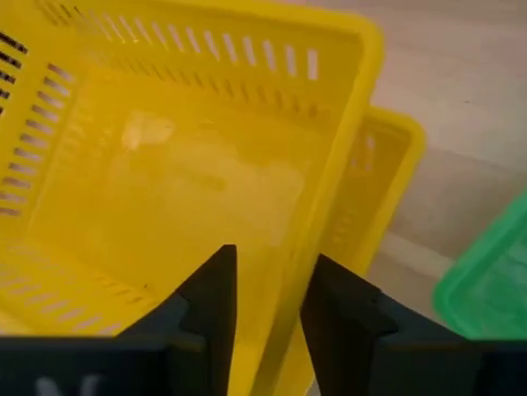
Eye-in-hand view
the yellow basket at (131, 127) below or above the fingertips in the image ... above
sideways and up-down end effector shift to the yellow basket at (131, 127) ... left: 6.0 centimetres, then up: 2.8 centimetres
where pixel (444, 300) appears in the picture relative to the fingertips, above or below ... below
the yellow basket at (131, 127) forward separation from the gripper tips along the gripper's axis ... 7.5 centimetres
